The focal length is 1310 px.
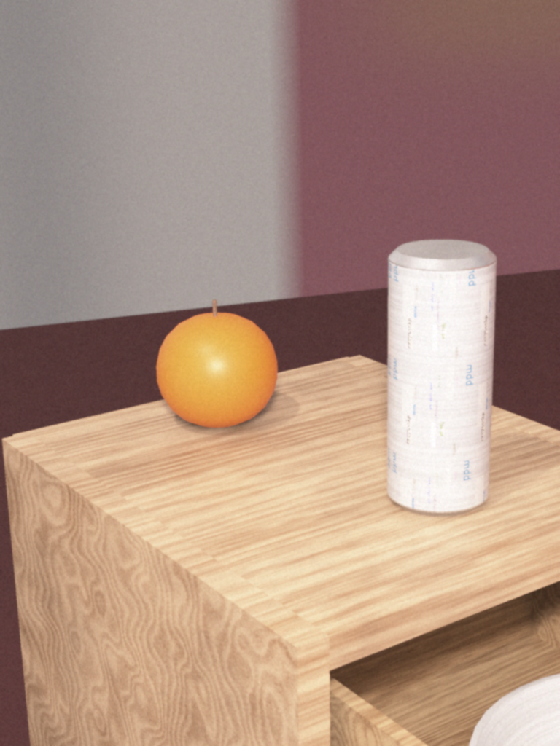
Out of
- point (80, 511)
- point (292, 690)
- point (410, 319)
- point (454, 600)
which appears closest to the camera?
point (292, 690)

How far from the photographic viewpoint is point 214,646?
0.605 metres

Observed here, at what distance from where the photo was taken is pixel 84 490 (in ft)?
2.312

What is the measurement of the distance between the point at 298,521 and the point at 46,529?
170 mm

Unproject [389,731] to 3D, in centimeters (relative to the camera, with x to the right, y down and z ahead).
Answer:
(4.6, 15.1, 54.9)

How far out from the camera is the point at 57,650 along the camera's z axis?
0.775 m

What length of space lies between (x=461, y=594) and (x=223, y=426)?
23.5 cm

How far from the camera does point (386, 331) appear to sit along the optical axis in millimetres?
5085

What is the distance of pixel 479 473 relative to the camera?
0.661 meters

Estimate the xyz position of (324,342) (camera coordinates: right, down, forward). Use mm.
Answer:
(171, -118, 4971)

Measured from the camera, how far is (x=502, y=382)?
4468 millimetres

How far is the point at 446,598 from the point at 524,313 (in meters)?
4.807

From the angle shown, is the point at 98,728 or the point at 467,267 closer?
the point at 467,267

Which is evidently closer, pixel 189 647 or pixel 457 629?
pixel 189 647

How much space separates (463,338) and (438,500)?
0.086 meters

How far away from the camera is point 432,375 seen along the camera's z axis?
63.8cm

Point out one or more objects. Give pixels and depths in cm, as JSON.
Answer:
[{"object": "can", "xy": [440, 375], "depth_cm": 63.7}]

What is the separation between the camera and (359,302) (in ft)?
18.070
